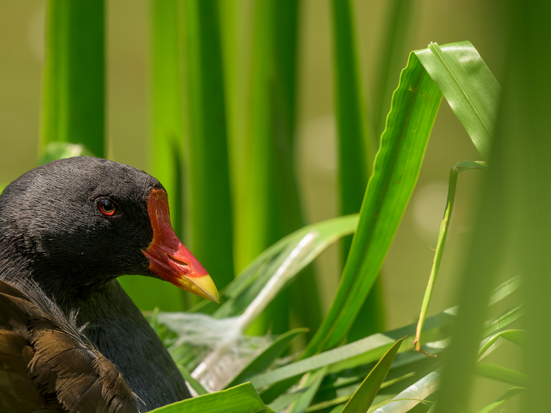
- depth from camera for the common moorhen
In millimetres, please. Number only.
= 466
- depth from camera for the folded green leaf at (383, 196)
In millimetres, please. Number only.
= 429
- depth from camera for the spot at pixel (92, 200)
In millimetres, please. Number only.
= 461
- depth from camera for the spot at pixel (173, 158)
In millimetres, please. Number only.
= 590
- depth from camera for the spot at pixel (75, 90)
In millimetres, please. Number only.
= 573
- depth from camera for the spot at pixel (287, 385)
In millimetres, please. Number only.
= 472
- How far is the common moorhen at (59, 303) located from the folded green leaf at (383, 196) (millimetres)? Number only.
= 128
